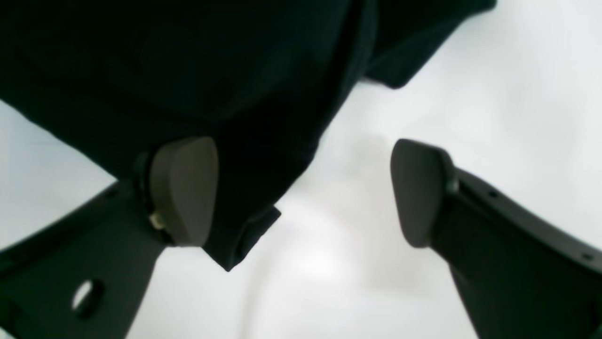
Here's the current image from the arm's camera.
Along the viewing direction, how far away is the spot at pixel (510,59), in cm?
Roughly 10.9 cm.
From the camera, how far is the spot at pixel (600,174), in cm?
Approximately 10.8 cm.
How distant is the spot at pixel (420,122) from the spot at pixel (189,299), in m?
It's about 0.173 m.
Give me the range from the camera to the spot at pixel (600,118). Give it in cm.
Depth: 10.5 cm.
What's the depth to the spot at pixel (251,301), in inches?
Looks like 6.1 in.
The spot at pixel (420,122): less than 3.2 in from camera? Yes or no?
No
